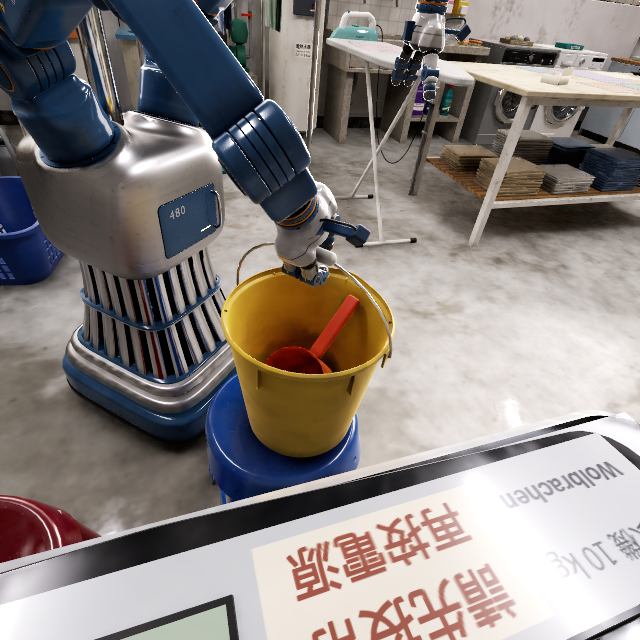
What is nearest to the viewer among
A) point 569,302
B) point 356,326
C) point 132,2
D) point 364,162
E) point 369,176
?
point 132,2

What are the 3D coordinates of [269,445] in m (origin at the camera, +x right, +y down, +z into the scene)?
(-0.093, 0.230, 0.724)

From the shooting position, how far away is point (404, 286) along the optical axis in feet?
6.384

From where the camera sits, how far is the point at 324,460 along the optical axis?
729mm

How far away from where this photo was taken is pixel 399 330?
1.684 m

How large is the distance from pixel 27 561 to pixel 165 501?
3.344 feet

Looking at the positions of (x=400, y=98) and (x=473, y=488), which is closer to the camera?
(x=473, y=488)

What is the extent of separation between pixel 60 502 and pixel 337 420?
85.5 centimetres

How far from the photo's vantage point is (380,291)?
189.4cm

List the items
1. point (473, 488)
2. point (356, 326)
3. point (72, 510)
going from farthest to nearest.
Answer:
point (72, 510), point (356, 326), point (473, 488)

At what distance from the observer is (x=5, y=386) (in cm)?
128.9

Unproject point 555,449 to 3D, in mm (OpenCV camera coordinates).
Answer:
(127, 70, 212)

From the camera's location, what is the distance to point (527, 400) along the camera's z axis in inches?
56.86

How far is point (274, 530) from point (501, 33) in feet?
17.100

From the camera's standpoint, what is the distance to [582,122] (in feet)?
15.561

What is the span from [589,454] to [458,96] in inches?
175.22

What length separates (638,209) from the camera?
3.054m

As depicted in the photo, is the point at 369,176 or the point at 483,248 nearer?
the point at 483,248

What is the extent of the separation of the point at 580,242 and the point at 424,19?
2.294m

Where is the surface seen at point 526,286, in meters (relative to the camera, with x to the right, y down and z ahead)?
(1.071, -0.174, 2.047)

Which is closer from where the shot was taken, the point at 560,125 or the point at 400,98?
the point at 400,98

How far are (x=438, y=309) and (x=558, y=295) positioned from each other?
0.695 metres

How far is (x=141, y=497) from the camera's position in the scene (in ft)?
3.467
